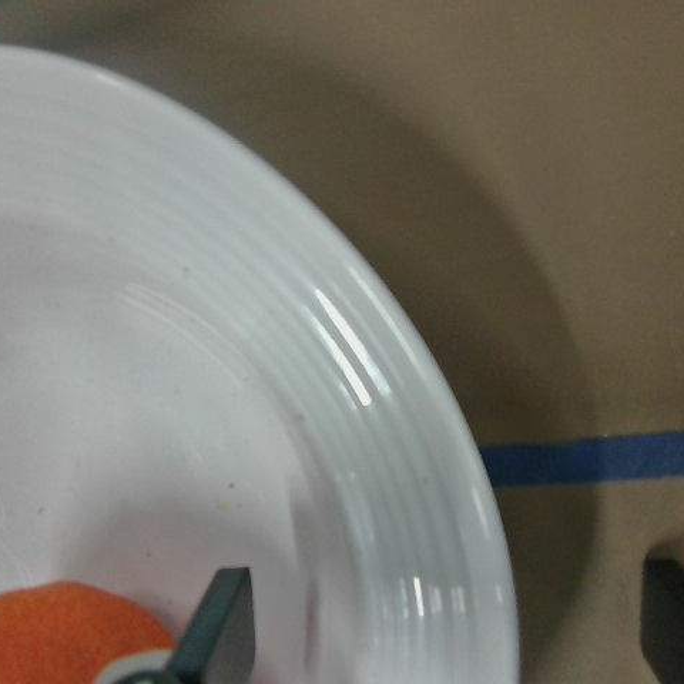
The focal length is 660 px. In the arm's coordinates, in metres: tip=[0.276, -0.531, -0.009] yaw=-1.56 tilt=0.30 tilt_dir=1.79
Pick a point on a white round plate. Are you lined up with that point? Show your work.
White round plate: at (185, 388)
Where the gripper would land: (443, 585)
Error right in the picture ≈ -0.056 m
Error up in the picture ≈ 0.050 m
Picture right, in the arm's axes = (cos(yaw), sin(yaw)) = (cos(-1.56), sin(-1.56)) = (0.011, -1.000)
Picture up, in the arm's axes = (-sin(yaw), cos(yaw)) = (1.000, 0.011)
Move = error right · picture right + error up · picture up = -0.056 · (0.011, -1.000) + 0.050 · (1.000, 0.011) = (0.049, 0.057) m
Goal = tip + move = (0.276, -0.531) + (0.049, 0.057) = (0.325, -0.474) m
Length of the move = √(0.049² + 0.057²) = 0.075 m
Lined up (within 0.02 m)? 0.075 ≥ 0.02, so no
